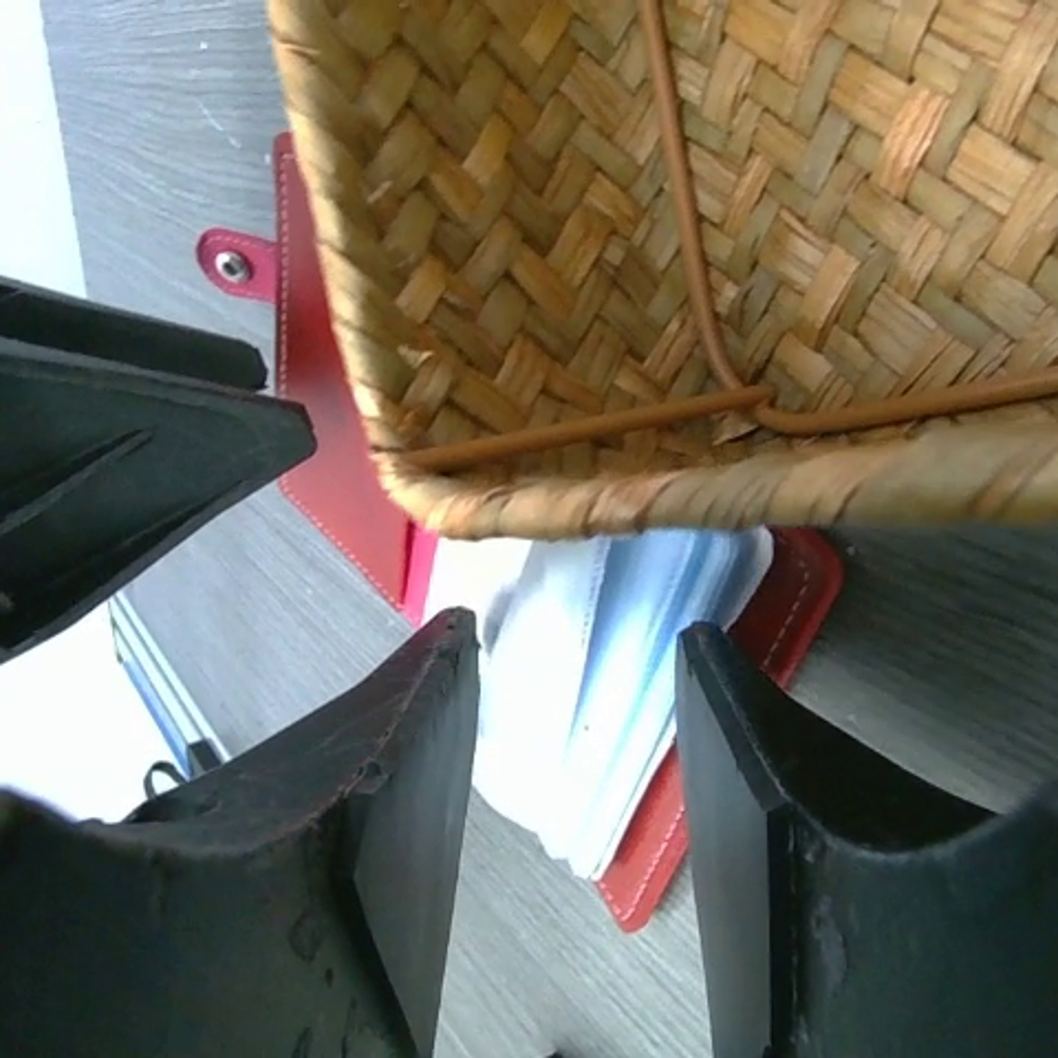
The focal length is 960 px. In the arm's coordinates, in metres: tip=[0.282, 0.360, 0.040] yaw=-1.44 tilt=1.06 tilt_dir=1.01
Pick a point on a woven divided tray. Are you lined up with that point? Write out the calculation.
Woven divided tray: at (792, 263)
Where the gripper would land, going straight down: (650, 618)
Error right in the image ~ 0.021 m
Error up in the image ~ 0.058 m
Image right, in the arm's axes = (cos(yaw), sin(yaw)) = (cos(-1.44), sin(-1.44)) = (0.130, -0.991)
Image up, in the arm's axes = (-sin(yaw), cos(yaw)) = (0.991, 0.130)
Move = error right * image right + error up * image up = 0.021 * (0.130, -0.991) + 0.058 * (0.991, 0.130) = (0.060, -0.013) m
Target = tip + move = (0.282, 0.360) + (0.060, -0.013) = (0.342, 0.347) m
Length of the move = sqrt(0.060**2 + (-0.013)**2) = 0.061 m
Lined up (within 0.02 m)? 0.061 >= 0.02, so no
